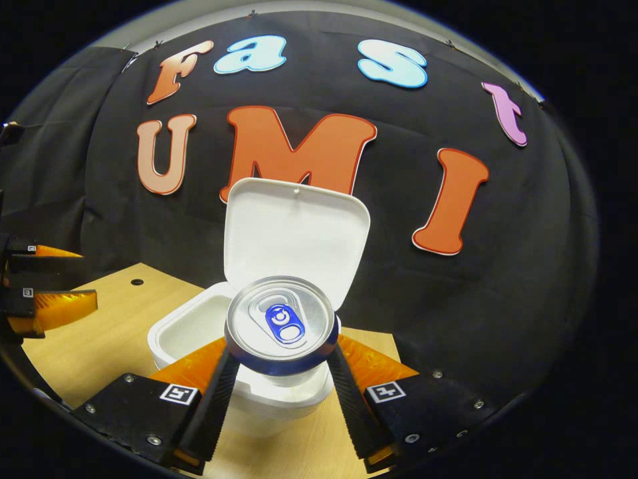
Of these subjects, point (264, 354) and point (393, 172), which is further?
point (393, 172)

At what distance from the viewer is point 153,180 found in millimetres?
542

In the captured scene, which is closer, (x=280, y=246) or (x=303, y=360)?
(x=303, y=360)

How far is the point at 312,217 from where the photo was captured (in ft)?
0.847

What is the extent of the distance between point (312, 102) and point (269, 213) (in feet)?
1.135

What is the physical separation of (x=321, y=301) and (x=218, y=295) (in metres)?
0.234

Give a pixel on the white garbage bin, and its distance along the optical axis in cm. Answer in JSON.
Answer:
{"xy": [184, 335], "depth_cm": 20.9}

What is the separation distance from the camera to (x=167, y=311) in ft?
1.671

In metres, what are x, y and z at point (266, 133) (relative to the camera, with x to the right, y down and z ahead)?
(-0.110, -0.283, 0.433)

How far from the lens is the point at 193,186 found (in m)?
0.525

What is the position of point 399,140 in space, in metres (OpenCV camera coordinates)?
(0.189, -0.244, 0.404)

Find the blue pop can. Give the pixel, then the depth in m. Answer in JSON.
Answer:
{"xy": [281, 322], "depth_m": 0.107}

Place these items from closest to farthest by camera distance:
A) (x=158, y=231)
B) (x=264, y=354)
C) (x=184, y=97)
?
(x=264, y=354) < (x=184, y=97) < (x=158, y=231)

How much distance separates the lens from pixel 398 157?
41.9 cm

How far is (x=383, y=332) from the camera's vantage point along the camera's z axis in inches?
25.22

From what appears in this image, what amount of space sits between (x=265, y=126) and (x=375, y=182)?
29.3 centimetres

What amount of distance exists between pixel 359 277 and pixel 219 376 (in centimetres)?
50.2

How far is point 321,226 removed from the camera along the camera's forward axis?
259 millimetres

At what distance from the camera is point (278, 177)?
46.9cm
